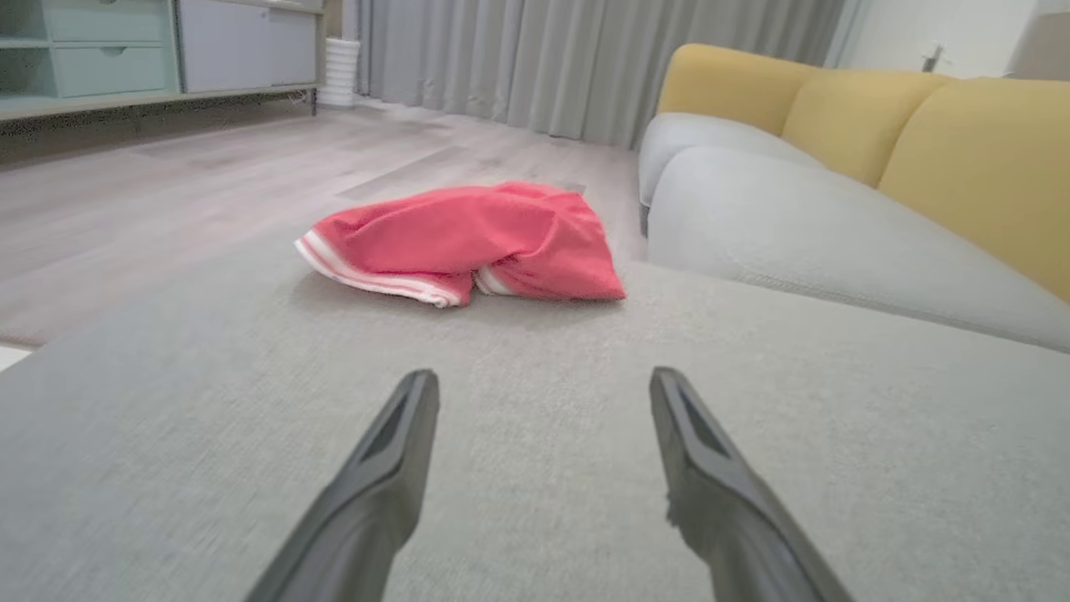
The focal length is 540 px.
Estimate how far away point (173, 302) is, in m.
0.301
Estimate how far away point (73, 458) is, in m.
0.199
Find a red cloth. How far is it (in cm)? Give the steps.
Pixel: (508, 236)
Edges: (300, 252), (604, 239)
Size in pixels = √((604 − 300)² + (252 − 239)²) = 304 px
Actual size ≈ 20.0 cm
Depth = focal length × actual size / size in pixels = 540 × 20.0 / 304 = 35.5 cm
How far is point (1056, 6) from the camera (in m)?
1.419
